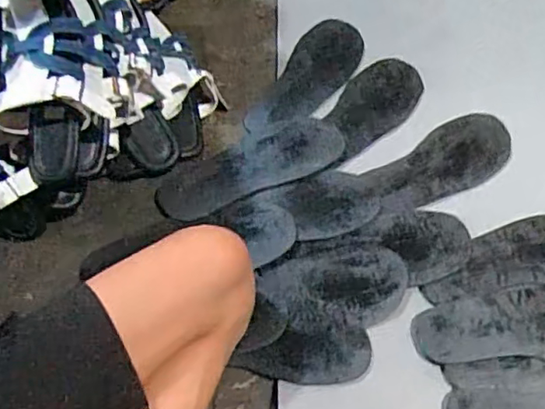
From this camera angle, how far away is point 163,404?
536 mm

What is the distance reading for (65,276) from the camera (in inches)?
29.37

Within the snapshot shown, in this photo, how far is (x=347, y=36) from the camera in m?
0.879

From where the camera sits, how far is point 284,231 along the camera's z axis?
732mm

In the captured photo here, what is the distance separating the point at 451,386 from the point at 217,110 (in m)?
0.473

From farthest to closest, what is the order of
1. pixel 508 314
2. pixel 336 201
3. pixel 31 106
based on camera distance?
1. pixel 336 201
2. pixel 508 314
3. pixel 31 106

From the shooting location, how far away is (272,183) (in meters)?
0.758

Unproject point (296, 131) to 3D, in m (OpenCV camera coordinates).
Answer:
(0.034, -0.101, 0.807)

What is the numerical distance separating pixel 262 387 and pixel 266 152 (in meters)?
0.321

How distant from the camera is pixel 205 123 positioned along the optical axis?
807 mm

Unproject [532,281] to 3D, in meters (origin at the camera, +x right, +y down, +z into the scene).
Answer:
(0.312, 0.093, 0.682)

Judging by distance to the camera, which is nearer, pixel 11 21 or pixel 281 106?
pixel 11 21

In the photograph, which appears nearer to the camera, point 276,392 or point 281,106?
point 276,392

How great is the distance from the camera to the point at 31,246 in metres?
0.730

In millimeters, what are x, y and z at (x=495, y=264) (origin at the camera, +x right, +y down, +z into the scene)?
(273, 74, 697)

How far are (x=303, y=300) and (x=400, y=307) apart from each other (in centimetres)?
11.4

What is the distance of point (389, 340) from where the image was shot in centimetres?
64.7

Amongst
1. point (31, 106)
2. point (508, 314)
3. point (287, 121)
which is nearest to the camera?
point (31, 106)

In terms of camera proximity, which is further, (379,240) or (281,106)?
(281,106)

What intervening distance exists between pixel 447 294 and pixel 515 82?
0.469 meters

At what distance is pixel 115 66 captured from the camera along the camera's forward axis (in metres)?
0.670

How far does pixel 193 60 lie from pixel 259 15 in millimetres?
213

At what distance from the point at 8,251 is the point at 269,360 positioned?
359 millimetres
